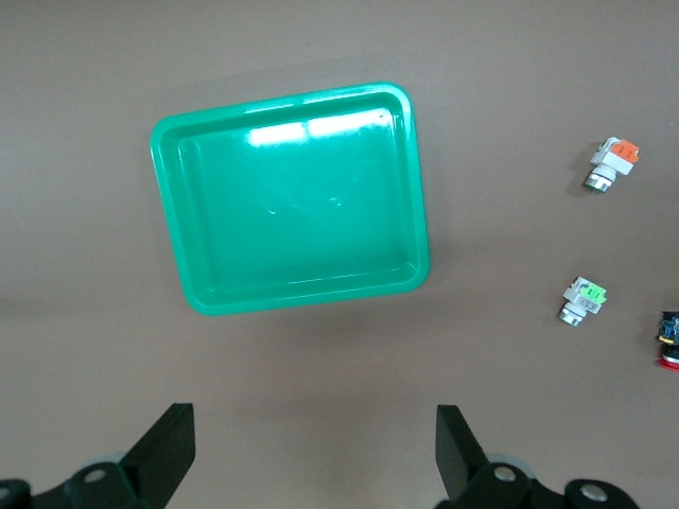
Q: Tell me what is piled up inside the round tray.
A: The tray is actually rectangular with rounded corners, and nothing is piled up in it.
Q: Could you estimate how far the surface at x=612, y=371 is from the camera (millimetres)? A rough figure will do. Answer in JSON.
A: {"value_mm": 583}
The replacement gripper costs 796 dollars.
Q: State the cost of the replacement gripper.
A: The replacement gripper costs 796 dollars.
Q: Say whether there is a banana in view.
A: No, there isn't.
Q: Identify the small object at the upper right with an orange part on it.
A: It looks like a small white electrical connector or switch part with an orange piece on it.
